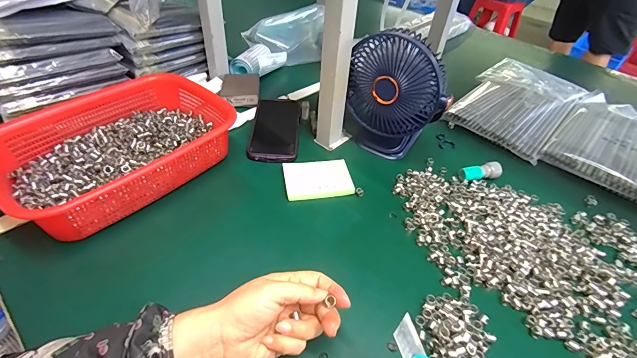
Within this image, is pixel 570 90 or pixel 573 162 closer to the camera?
pixel 573 162

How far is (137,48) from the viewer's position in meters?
0.58

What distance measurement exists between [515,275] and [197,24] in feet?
2.17

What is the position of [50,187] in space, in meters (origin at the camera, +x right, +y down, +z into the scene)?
(-0.329, 0.011, 0.420)

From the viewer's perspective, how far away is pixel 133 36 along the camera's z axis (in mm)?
569

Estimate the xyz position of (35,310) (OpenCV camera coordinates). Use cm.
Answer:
(-29.7, 13.8, 35.8)

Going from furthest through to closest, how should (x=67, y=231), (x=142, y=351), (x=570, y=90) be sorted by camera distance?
(x=570, y=90), (x=67, y=231), (x=142, y=351)

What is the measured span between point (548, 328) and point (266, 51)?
0.68m

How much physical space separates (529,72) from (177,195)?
30.80 inches

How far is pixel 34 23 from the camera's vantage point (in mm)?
506

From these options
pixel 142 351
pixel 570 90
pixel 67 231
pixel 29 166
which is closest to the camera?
pixel 142 351

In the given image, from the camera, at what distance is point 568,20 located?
2213mm

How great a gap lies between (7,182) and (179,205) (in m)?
0.22

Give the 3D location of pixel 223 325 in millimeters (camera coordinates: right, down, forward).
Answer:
(-76, 117, 273)

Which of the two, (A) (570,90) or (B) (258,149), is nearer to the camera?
(B) (258,149)

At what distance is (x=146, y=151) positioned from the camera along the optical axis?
1.631 feet

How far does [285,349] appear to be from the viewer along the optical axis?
11.38 inches

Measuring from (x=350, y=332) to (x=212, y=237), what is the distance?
20.0 cm

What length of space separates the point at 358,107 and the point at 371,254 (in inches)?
9.03

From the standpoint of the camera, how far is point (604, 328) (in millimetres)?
363

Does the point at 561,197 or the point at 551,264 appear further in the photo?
the point at 561,197

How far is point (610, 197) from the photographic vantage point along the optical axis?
1.747ft

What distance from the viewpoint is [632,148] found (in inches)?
23.74
